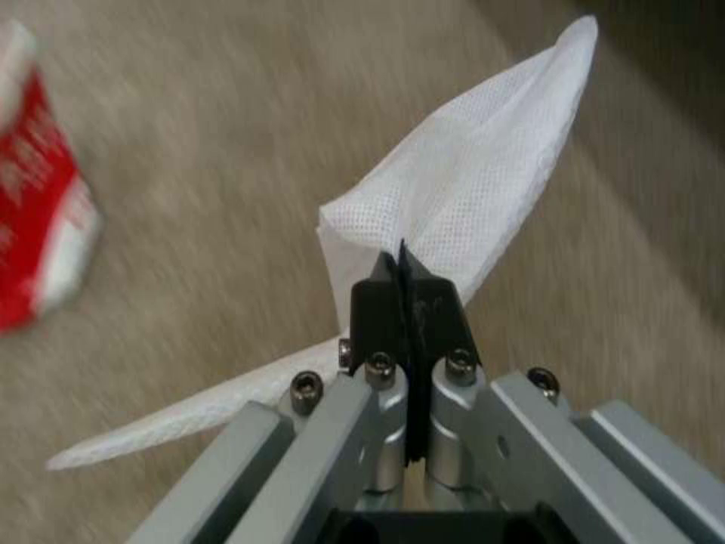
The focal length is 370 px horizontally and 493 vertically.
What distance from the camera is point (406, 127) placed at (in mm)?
366

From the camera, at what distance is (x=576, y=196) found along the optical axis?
1.059 feet

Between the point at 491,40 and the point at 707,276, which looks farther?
the point at 491,40

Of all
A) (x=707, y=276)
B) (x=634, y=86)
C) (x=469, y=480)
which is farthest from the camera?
(x=634, y=86)

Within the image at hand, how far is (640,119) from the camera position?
344 mm

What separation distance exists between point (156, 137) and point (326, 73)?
17.6 cm

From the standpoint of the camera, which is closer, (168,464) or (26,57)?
(168,464)

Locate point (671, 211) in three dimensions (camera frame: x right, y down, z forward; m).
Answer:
(0.260, -0.039, 0.310)

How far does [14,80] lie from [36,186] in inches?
2.46

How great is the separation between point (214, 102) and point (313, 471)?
0.371 metres

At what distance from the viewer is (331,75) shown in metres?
0.394

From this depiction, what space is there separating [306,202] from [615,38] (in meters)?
0.343

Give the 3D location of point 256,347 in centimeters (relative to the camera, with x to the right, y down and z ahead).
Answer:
(-7.6, 3.9, 26.1)

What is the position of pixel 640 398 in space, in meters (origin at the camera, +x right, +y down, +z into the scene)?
(0.189, 0.064, 0.251)

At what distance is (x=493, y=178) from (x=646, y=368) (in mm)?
204

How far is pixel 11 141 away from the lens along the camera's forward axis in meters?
0.272

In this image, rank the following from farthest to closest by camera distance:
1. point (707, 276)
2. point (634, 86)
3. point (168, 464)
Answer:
point (634, 86)
point (707, 276)
point (168, 464)

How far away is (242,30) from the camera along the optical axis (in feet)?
1.381

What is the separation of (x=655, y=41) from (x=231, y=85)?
43.0 cm

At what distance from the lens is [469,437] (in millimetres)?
88

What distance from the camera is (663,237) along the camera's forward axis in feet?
0.989

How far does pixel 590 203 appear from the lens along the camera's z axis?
0.319 meters

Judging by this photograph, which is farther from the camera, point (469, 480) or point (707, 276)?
point (707, 276)
